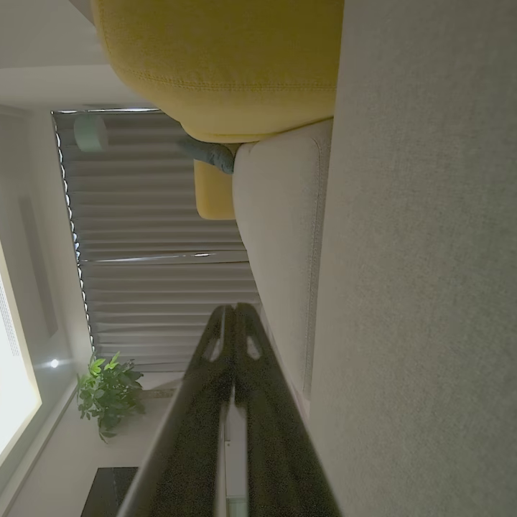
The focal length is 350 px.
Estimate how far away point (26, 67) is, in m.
1.74
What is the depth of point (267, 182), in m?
0.95
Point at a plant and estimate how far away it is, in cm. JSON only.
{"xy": [109, 391], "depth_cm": 363.1}
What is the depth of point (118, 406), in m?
3.65
